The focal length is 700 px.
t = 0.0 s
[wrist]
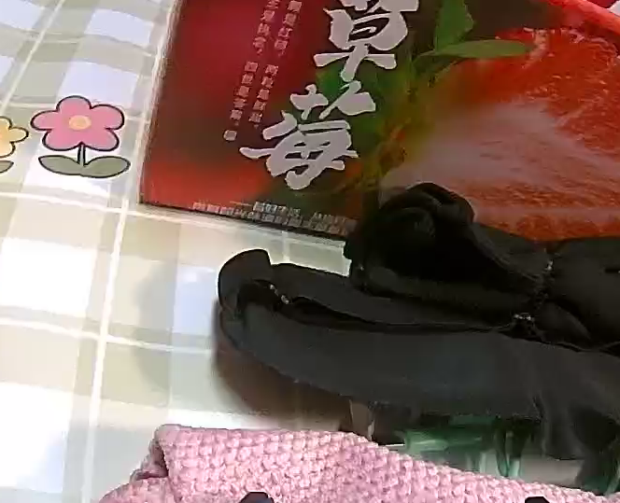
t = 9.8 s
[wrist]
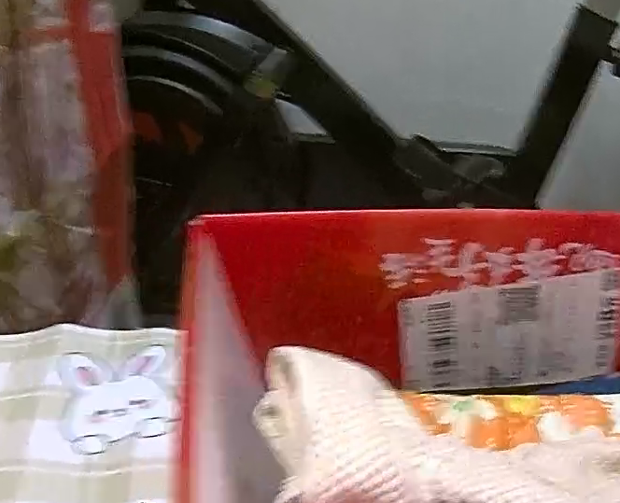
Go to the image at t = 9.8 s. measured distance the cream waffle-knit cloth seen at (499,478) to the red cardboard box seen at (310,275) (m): 0.149
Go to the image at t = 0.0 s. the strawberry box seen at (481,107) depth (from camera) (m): 0.247
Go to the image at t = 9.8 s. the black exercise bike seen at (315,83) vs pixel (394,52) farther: pixel (394,52)
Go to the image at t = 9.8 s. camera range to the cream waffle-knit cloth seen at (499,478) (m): 0.238
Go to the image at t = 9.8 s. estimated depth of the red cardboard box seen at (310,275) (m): 0.351
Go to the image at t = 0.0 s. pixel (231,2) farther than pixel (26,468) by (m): 0.033
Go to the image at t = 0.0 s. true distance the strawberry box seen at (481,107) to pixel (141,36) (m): 0.204
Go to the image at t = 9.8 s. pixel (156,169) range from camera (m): 1.078
